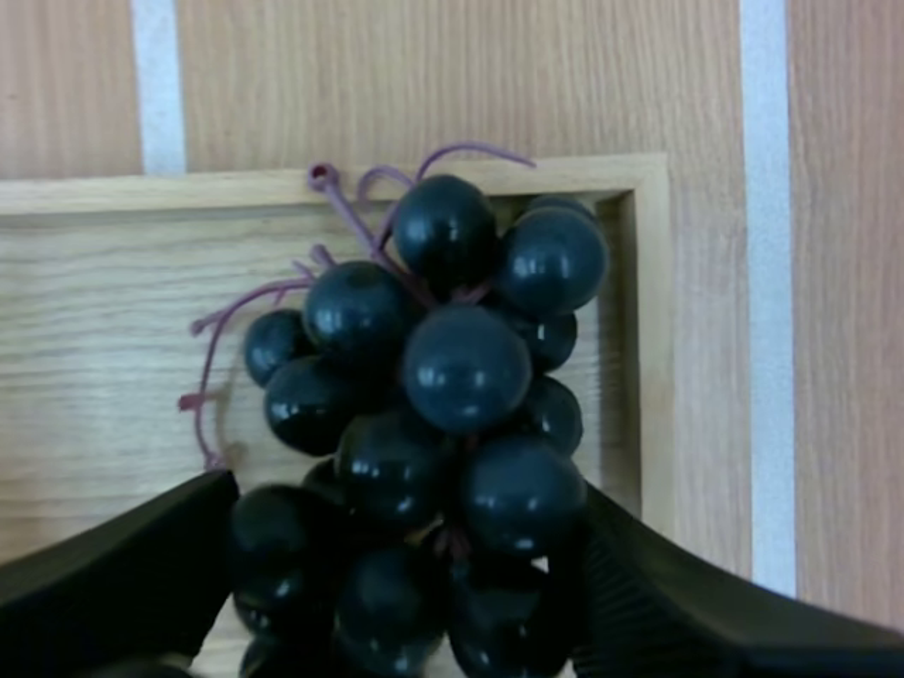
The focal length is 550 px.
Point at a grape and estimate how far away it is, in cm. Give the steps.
Location: (437, 366)
Edges: (419, 324), (509, 414)
Apparent span = sqrt((509 - 419)^2 + (414 - 324)^2) = 127 px
Actual span: about 2.0 cm
Depth = focal length * actual span / apparent span = 550 * 2.0 / 127 = 8.7 cm
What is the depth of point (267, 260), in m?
0.142
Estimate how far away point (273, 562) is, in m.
0.090
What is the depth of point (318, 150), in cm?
14.8
